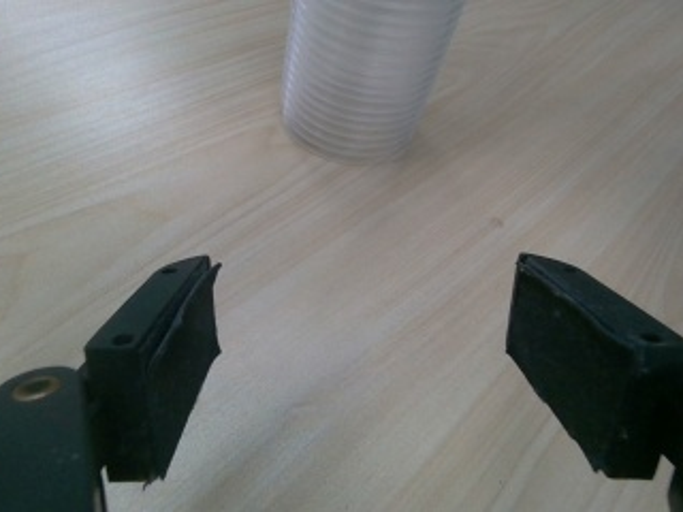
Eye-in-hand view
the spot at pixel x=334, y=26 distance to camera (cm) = 17.7
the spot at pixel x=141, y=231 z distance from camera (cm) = 17.9
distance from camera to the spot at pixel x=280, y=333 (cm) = 16.6
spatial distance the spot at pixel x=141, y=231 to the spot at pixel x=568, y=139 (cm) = 23.6
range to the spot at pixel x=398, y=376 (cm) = 16.5
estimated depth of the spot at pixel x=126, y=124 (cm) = 21.1
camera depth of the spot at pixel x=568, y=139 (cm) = 27.2
